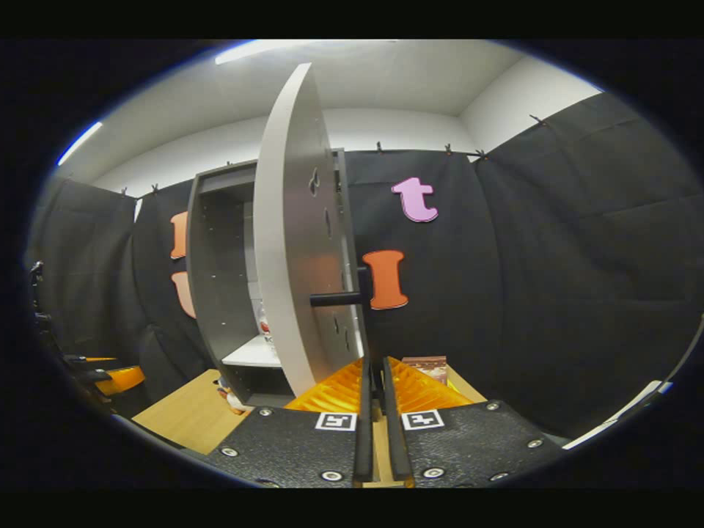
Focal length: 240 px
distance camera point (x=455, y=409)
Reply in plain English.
Point (x=455, y=409) sits 5.9cm from the camera.
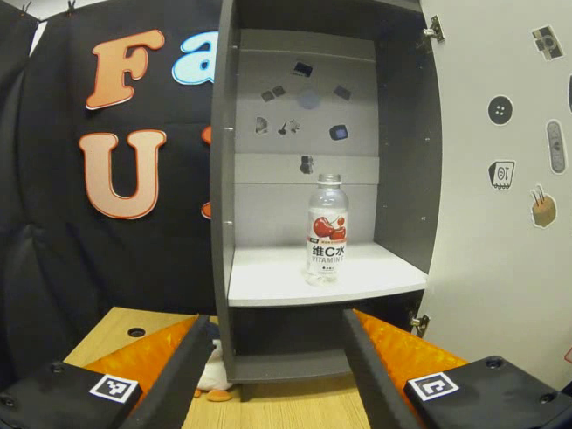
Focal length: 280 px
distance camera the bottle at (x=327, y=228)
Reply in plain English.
The bottle at (x=327, y=228) sits 41.9cm from the camera.
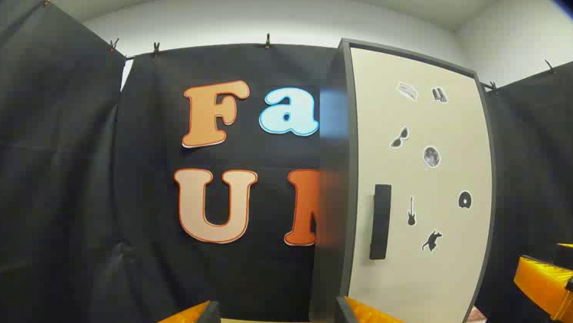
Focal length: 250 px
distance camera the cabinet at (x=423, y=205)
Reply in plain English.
The cabinet at (x=423, y=205) sits 41.1cm from the camera.
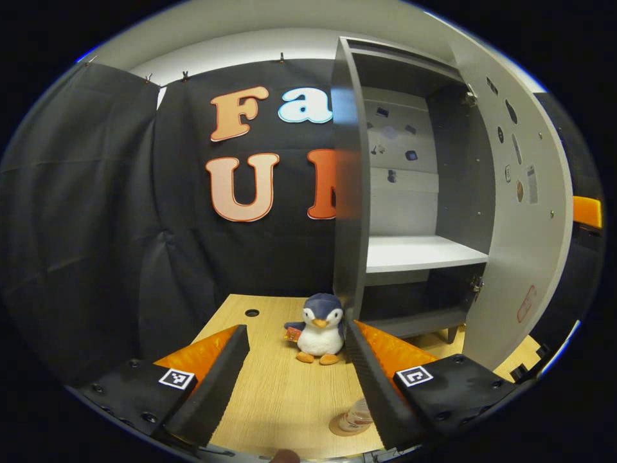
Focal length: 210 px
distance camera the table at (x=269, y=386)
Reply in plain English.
The table at (x=269, y=386) sits 36.3cm from the camera.
